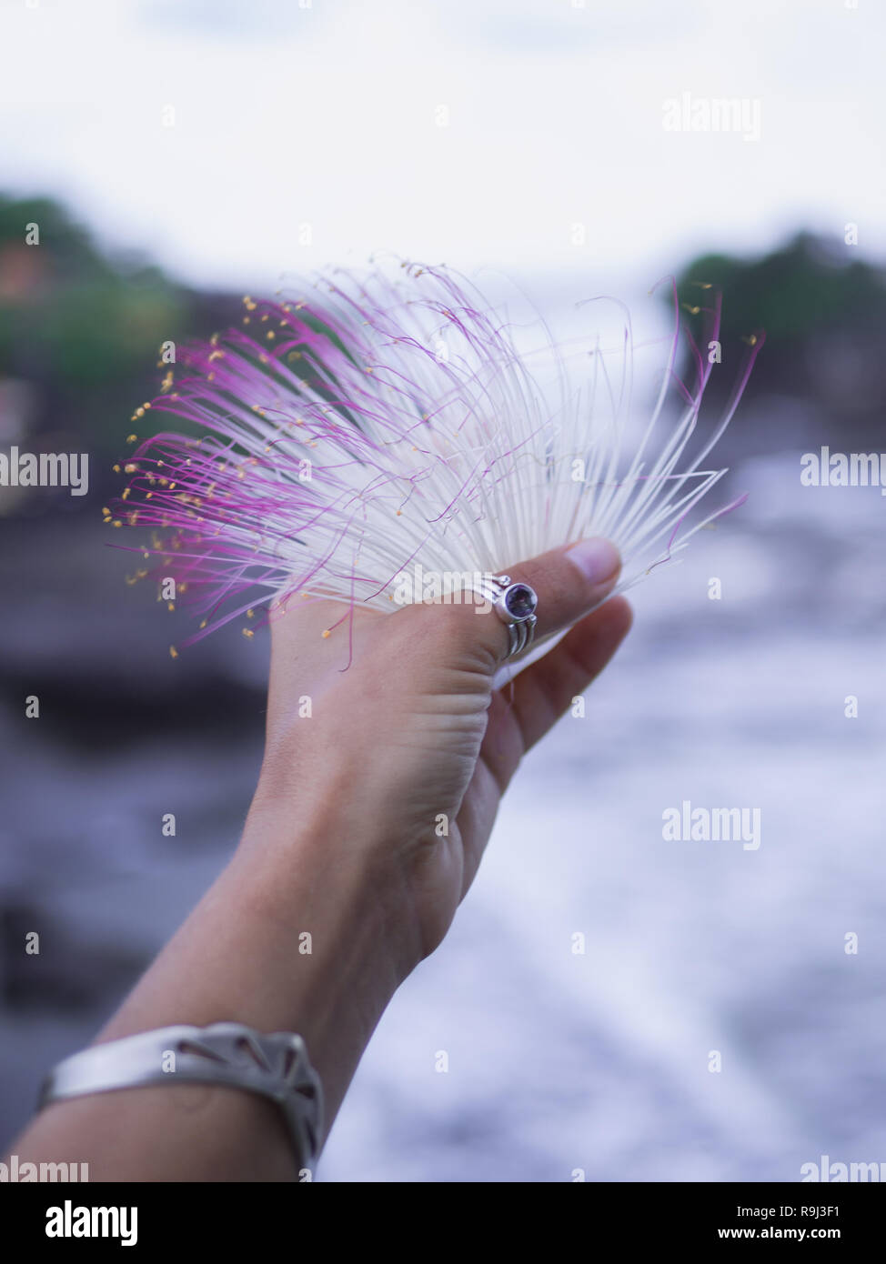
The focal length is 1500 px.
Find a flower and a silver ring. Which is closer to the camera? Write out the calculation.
Flower: at (403, 446), depth ~ 41.2 cm
Silver ring: at (512, 609), depth ~ 37.3 cm
Comparison: 37.3 < 41.2
Answer: silver ring
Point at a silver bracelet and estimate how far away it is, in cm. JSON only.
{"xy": [204, 1066], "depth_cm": 30.9}
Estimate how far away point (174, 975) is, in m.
0.326
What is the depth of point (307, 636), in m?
0.397
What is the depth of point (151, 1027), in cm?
31.6
